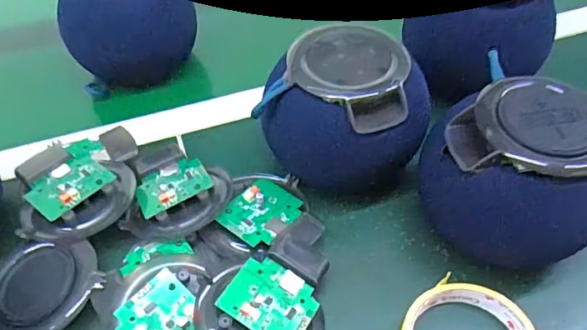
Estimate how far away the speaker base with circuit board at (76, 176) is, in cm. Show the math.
Opposite edges: (17, 177), (136, 177)
True span ≈ 9.9 cm
Span in pixels = 136 − 17 = 119 px
Focal length ≈ 490 px
Depth = focal length × true span ÷ span in pixels = 490 × 9.9 ÷ 119 = 40.8 cm
